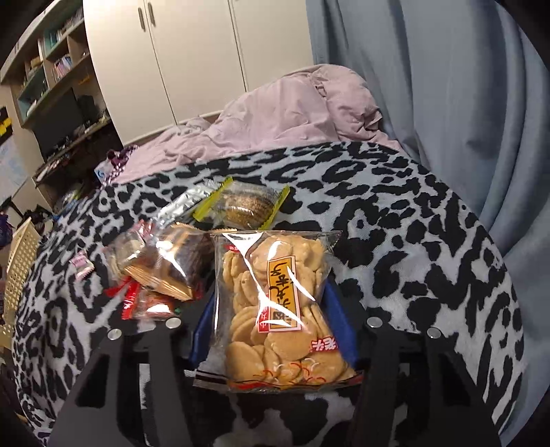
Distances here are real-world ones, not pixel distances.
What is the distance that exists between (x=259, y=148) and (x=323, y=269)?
471 mm

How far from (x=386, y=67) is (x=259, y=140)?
0.476 m

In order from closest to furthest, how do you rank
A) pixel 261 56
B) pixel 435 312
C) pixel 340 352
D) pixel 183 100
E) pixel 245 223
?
pixel 340 352
pixel 435 312
pixel 245 223
pixel 261 56
pixel 183 100

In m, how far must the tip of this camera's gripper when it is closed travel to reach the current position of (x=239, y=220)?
0.062

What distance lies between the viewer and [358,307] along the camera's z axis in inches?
3.28

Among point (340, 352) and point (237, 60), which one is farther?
point (237, 60)

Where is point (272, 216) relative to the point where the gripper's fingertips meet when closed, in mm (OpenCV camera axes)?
(-3, -45, 38)

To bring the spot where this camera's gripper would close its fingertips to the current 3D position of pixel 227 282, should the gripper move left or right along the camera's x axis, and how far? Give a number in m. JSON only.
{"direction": "left", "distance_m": 0.025}

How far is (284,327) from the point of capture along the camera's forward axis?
86mm

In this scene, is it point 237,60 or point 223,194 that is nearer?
point 223,194

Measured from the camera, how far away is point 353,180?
8.07 inches

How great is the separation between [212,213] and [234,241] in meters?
0.068

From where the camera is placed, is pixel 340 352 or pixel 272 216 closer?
pixel 340 352

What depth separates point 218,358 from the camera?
0.262 ft

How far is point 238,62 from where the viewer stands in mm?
850

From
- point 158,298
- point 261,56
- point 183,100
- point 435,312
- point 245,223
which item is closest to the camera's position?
point 435,312

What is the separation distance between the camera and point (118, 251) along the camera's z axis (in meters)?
0.148

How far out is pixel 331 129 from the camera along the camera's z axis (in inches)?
23.16

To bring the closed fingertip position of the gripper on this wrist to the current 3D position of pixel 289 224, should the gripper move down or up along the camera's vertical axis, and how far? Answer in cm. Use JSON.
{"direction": "up", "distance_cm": 3.9}

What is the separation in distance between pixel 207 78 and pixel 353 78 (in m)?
0.747

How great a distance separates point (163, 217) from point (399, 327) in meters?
0.218

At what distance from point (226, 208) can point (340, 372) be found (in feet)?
0.468

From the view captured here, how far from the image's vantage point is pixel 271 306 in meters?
0.092

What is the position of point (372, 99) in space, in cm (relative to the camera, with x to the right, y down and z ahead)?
(35.7, -46.3, 60.7)

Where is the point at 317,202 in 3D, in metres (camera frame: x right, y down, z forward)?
(0.040, -0.023, 0.192)

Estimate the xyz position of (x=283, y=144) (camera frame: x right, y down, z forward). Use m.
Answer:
(0.023, -0.213, 0.520)

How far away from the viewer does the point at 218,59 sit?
0.824 meters
